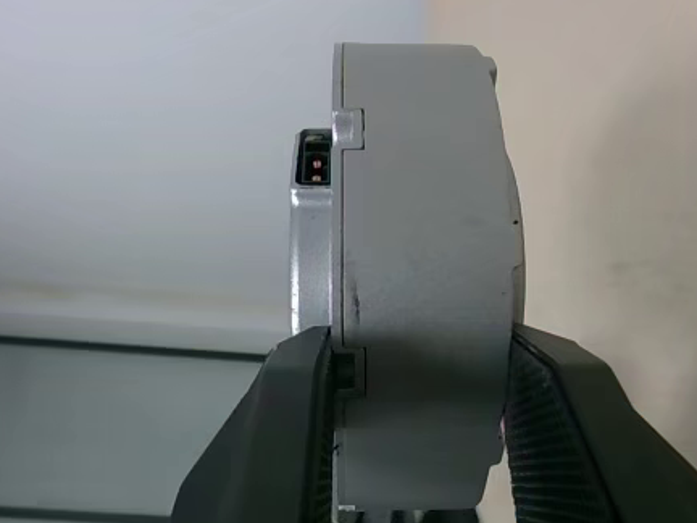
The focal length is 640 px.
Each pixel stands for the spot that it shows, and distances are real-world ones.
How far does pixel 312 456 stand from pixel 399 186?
0.143 ft

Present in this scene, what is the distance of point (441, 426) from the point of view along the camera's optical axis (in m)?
0.095

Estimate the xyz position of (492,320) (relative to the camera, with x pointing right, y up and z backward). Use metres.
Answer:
(0.020, -0.008, -0.089)

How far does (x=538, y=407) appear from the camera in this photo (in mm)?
80

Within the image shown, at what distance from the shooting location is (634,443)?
0.068 meters

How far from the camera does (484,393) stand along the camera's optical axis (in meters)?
0.092

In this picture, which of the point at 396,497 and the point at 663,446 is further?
the point at 396,497

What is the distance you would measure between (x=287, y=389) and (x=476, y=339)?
30 mm

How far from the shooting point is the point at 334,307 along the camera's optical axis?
89mm

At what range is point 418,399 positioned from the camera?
0.302 feet

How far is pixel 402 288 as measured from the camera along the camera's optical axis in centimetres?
8.9

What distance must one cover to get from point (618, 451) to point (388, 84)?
6.6 cm

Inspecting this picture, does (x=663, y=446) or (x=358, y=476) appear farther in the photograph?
(x=358, y=476)

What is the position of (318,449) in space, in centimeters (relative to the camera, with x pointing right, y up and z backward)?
(-0.3, -2.0, -6.6)

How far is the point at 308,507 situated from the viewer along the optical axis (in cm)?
6.0

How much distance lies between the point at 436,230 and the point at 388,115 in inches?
0.85

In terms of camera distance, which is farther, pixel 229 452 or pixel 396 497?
pixel 396 497

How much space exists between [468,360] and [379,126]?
3.8 centimetres

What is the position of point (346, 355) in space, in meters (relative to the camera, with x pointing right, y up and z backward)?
(0.000, -0.013, -0.089)

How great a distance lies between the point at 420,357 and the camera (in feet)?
0.294
